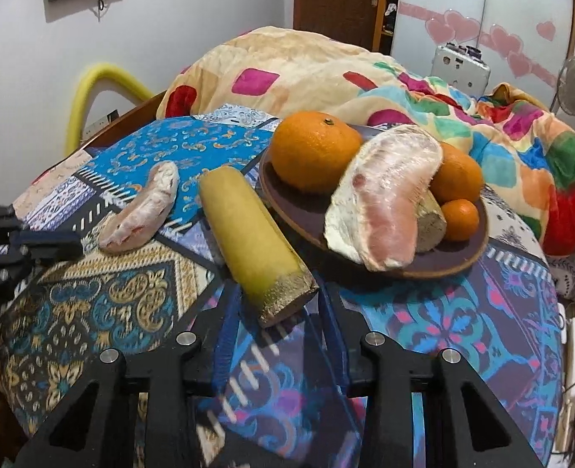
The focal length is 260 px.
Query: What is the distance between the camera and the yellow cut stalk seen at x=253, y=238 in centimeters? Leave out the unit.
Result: 13.0
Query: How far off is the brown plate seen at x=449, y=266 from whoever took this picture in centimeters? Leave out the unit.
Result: 13.6
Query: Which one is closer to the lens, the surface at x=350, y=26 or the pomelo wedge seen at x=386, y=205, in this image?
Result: pomelo wedge seen at x=386, y=205
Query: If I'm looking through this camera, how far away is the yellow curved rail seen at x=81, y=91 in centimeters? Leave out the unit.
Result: 72.6
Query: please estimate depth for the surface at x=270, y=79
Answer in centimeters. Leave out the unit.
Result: 46.7
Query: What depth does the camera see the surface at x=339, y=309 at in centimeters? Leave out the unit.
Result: 9.8
